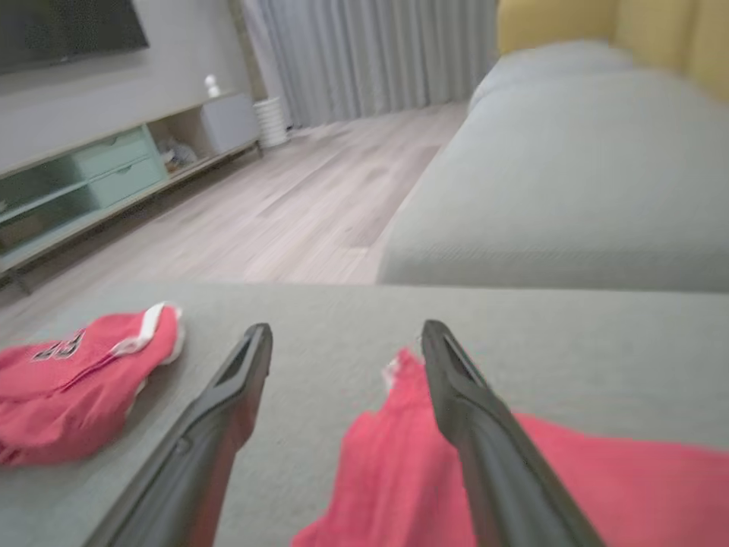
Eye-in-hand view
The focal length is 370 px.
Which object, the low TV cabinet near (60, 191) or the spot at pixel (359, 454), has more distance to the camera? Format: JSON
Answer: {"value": "low TV cabinet near (60, 191)"}
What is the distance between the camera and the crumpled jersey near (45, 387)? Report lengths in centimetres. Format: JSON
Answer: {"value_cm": 26}
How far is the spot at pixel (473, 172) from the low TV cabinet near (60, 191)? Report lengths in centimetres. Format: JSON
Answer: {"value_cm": 203}
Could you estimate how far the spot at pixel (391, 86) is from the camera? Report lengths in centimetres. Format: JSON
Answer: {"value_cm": 341}
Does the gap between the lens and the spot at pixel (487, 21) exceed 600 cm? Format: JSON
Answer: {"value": false}
